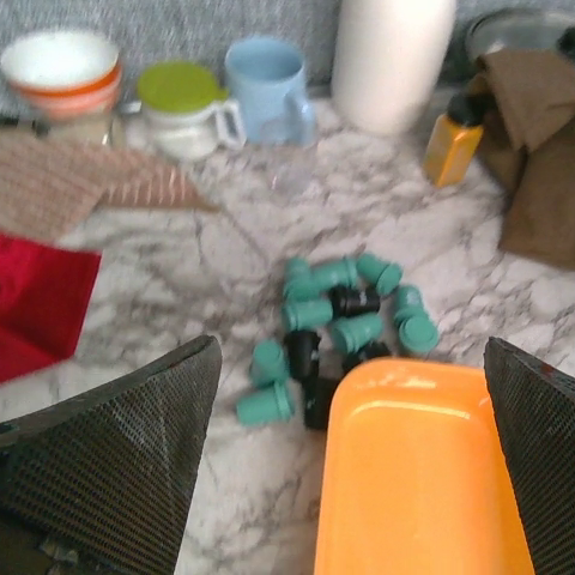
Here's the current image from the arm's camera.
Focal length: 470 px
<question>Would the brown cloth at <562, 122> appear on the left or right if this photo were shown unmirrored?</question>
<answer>right</answer>
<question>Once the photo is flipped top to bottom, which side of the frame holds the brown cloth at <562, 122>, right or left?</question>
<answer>right</answer>
